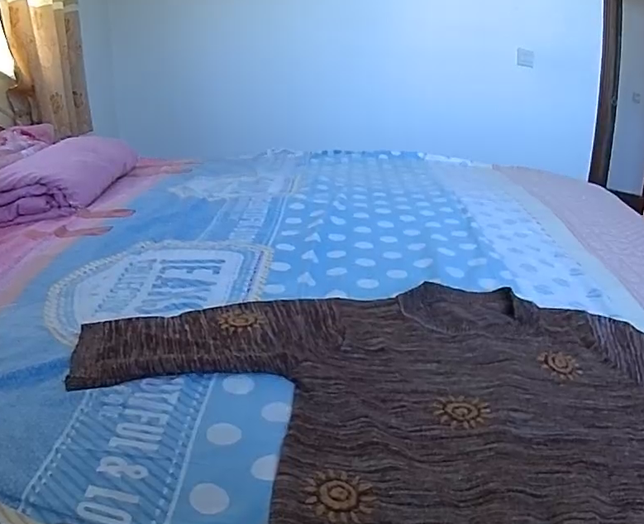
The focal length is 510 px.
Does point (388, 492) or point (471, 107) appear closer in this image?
point (388, 492)

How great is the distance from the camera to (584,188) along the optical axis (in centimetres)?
145.9

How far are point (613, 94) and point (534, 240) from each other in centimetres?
369.0

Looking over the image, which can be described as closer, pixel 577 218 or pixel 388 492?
pixel 388 492

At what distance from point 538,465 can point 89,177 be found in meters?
1.16

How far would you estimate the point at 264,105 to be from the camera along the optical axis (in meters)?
2.38

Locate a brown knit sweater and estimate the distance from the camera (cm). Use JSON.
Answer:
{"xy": [463, 483], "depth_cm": 35.4}

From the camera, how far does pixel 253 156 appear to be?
5.175 feet

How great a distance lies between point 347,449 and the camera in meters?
0.39

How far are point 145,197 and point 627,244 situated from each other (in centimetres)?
107.5

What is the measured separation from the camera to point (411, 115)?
7.838 ft

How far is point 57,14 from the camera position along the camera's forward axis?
1.58m

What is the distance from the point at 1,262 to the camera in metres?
0.78

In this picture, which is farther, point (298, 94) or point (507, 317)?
point (298, 94)

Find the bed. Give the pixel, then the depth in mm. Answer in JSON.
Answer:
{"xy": [0, 433], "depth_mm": 383}

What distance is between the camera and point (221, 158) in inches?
62.23

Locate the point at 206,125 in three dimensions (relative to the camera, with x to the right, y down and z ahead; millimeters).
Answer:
(-555, -696, 2416)

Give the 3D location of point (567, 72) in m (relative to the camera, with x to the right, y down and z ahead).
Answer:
(1.234, -1.038, 2.266)

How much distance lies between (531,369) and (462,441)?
146 millimetres
